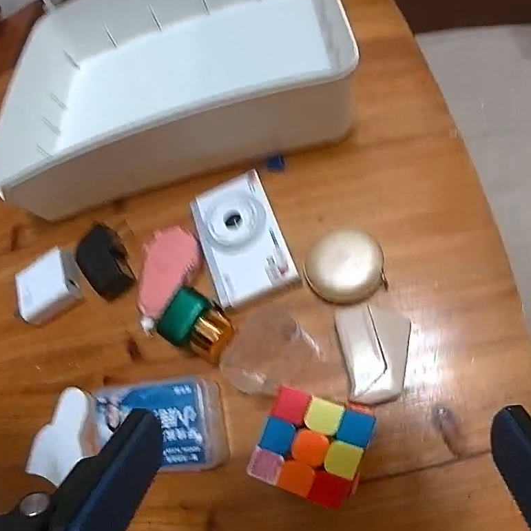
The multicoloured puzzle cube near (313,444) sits 20.5 centimeters from the camera.
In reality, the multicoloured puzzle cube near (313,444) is 5.3 centimeters wide.
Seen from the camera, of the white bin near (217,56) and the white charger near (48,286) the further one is the white bin.
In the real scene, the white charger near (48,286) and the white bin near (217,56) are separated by 26.1 centimeters, point to point.
